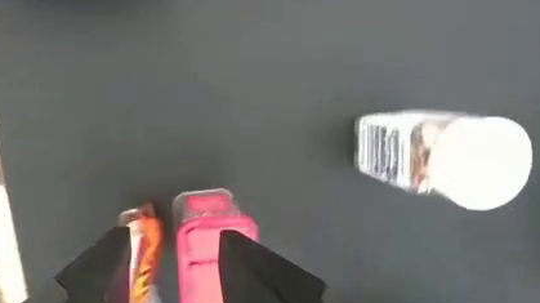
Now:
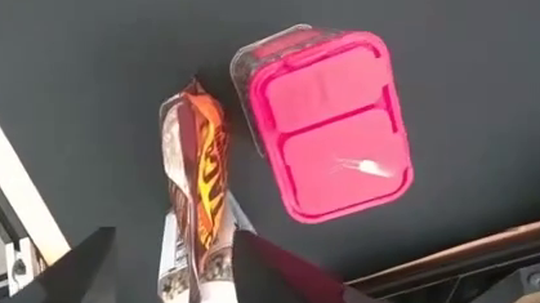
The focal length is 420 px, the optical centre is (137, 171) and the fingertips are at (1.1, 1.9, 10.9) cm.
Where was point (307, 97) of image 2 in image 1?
[210, 245]
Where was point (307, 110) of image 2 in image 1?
[209, 252]
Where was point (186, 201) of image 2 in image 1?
[129, 282]
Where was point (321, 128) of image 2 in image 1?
[214, 265]
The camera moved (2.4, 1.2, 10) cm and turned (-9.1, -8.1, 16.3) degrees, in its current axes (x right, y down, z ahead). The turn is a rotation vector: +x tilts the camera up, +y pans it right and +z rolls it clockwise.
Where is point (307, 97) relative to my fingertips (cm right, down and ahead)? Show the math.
Match in image 1: (210, 245)
Lens distortion: small
Without the rotation = (210, 245) rotated by (9.1, 8.1, -16.3) degrees = (280, 147)
Parallax in y = 147 - 97 = 50 px
Pixels from centre = 147 - 171 = -24 px
Depth = (focal length * move down - pixels from centre * move ahead) / parallax = (420 * 1.2 - (-24) * 10) / 50 = (504 - (-240)) / 50 = 744 / 50 = 14.9 cm
Right of the camera = (x - centre x) * depth / focal length = (307 - 137) * 14.9 / 420 = 6.0 cm
Down from the camera = (y - centre y) * depth / focal length = (97 - 171) * 14.9 / 420 = -2.6 cm
From the fingertips = (right, down, depth) - fingertips = (6.0, -2.6, 14.9) - (1.1, 1.9, 10.9) = (4.9, -4.5, 4.0) cm
Would closing now pinch that exact spot? no
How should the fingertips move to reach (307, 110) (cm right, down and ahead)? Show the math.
Match in image 1: (209, 252)
Lens distortion: small
Without the rotation = (209, 252) rotated by (9.1, 8.1, -16.3) degrees = (281, 154)
Parallax in y = 154 - 110 = 44 px
Pixels from centre = 154 - 171 = -17 px
Depth = (focal length * move down - pixels from centre * move ahead) / parallax = (420 * 1.2 - (-17) * 10) / 44 = (504 - (-170)) / 44 = 674 / 44 = 15.3 cm
Right of the camera = (x - centre x) * depth / focal length = (307 - 137) * 15.3 / 420 = 6.2 cm
Down from the camera = (y - centre y) * depth / focal length = (110 - 171) * 15.3 / 420 = -2.2 cm
From the fingertips = (right, down, depth) - fingertips = (6.2, -2.2, 15.3) - (1.1, 1.9, 10.9) = (5.1, -4.1, 4.4) cm
Would closing now pinch that exact spot? no
